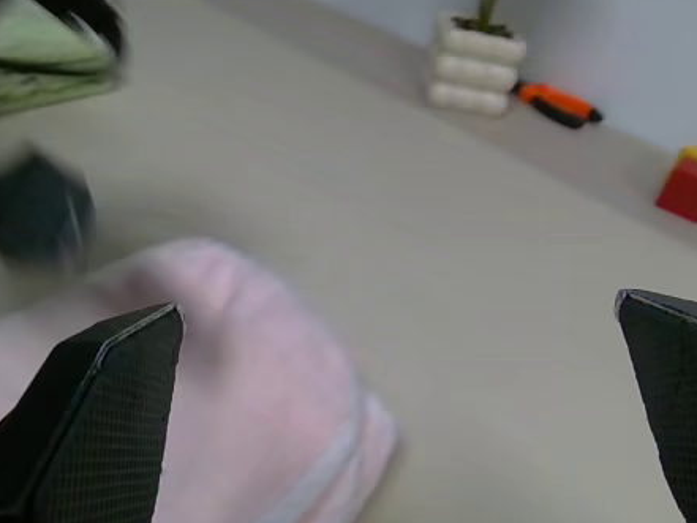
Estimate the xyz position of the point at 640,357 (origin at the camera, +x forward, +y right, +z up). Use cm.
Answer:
(9.4, 4.5, -1.5)

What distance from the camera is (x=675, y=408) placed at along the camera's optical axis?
0.084 m

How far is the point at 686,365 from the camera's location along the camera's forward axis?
82mm

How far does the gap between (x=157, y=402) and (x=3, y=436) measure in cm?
2.9

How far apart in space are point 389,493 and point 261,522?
61 millimetres

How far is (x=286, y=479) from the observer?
222 millimetres

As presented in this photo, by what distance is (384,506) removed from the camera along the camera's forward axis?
0.802 ft

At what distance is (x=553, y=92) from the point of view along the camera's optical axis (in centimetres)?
72.7

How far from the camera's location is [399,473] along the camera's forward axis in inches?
10.19

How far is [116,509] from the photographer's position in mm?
72

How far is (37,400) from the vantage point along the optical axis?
66 mm

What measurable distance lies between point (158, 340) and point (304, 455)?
149 mm

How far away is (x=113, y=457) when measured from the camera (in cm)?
7.2

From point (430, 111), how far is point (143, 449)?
62.0 cm

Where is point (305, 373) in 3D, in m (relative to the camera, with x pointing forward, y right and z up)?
(0.247, -0.017, -0.045)

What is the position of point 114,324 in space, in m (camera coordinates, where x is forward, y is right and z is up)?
(0.085, -0.032, -0.009)

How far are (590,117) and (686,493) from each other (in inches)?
27.57
